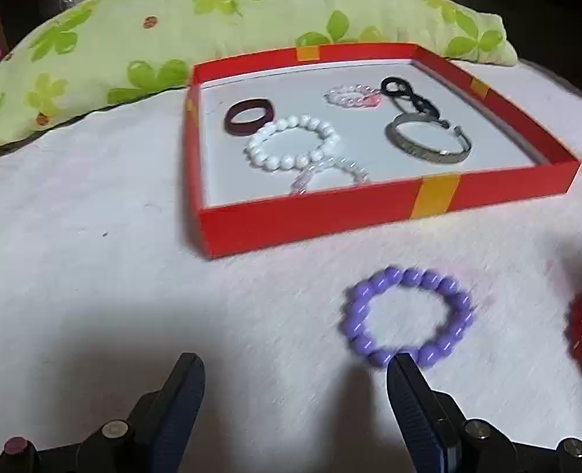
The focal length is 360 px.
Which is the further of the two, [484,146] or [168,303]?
[484,146]

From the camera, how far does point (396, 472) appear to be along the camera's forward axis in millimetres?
106

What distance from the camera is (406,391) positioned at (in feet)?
0.31

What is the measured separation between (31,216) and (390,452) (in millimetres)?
289

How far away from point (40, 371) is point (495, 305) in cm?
23.0

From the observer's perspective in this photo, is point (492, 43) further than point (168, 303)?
Yes

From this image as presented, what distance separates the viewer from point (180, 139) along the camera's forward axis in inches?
11.18

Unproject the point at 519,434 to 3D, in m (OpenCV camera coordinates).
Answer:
(0.095, 0.079, 0.107)

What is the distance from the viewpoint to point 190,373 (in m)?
0.10

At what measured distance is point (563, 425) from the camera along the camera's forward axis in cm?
10.6

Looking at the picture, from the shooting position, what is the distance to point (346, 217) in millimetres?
182

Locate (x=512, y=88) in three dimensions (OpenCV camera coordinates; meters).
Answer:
(0.290, -0.203, 0.378)

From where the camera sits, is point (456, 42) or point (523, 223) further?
point (456, 42)

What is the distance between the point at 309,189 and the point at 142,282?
0.11 metres

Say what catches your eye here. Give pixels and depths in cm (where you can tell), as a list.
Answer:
- white bead bracelet (291, 149)
- purple bracelet (408, 315)
- silver bangle (430, 143)
- red box (352, 218): 18.3 cm
- dark ring-shaped band (248, 118)

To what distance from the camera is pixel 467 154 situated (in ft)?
0.77

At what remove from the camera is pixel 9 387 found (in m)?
0.13

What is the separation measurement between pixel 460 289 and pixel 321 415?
0.09 metres
